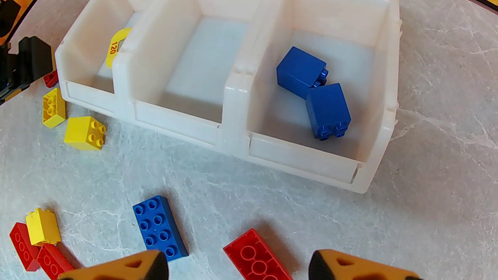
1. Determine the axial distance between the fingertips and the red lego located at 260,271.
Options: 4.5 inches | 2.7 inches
2.7 inches
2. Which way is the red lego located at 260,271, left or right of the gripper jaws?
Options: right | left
right
